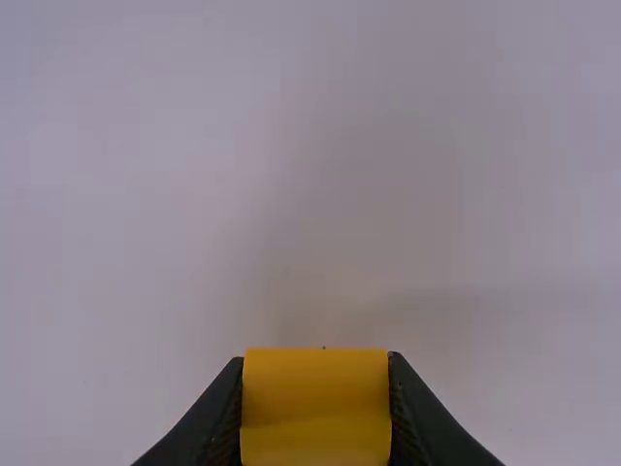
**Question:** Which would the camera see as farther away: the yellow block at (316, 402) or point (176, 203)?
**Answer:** point (176, 203)

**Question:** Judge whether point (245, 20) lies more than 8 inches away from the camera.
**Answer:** no

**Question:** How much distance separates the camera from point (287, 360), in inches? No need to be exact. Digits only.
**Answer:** 3

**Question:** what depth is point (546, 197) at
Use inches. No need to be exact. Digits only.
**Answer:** 4

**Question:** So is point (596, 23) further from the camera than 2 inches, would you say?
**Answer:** yes

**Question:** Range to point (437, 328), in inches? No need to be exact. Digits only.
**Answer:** 5

